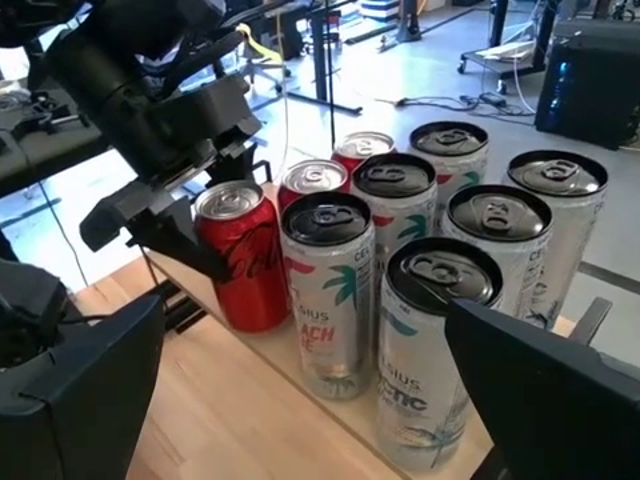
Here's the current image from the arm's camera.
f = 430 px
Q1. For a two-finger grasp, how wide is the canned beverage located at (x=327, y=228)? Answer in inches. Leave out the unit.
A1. 2.0

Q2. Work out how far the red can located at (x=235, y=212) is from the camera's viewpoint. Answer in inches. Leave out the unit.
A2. 12.9

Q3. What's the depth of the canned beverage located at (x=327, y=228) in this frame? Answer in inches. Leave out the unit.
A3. 10.0

